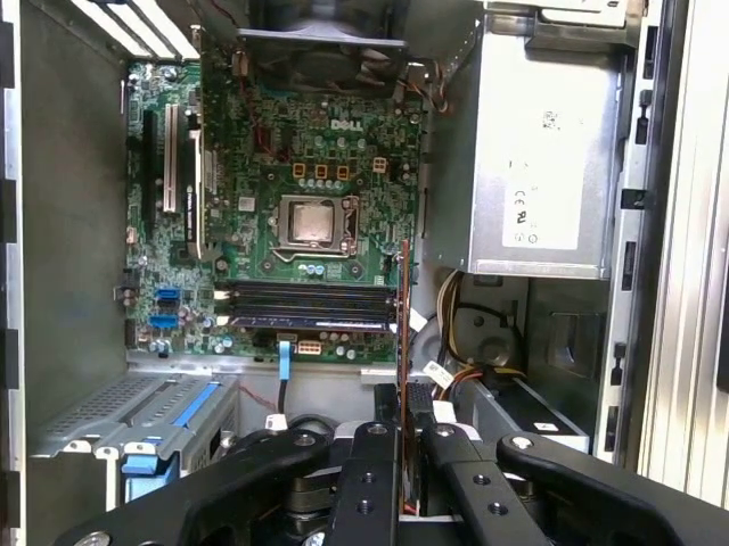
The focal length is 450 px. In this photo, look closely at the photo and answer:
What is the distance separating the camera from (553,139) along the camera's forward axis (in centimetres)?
24.4

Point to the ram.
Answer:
[404,330]

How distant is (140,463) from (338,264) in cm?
20.7

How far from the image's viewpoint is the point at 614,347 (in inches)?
9.73

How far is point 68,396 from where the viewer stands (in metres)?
0.308

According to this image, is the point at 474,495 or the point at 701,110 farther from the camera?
the point at 701,110

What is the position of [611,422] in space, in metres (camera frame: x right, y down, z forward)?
(0.139, 0.082, 0.252)

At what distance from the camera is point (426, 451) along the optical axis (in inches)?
4.52

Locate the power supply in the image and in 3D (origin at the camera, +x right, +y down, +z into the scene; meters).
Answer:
(535, 149), at (0.093, -0.070, 0.244)

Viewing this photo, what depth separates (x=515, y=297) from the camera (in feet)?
1.335

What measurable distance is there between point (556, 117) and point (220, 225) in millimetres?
242

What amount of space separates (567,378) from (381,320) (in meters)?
0.151

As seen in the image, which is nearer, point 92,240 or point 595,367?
point 595,367

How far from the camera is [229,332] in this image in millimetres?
389

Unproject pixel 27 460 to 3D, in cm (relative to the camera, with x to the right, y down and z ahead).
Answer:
(-18.3, 9.9, 24.1)

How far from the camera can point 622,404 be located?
0.249 metres

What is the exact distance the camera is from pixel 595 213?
0.249m

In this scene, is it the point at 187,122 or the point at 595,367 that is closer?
the point at 595,367
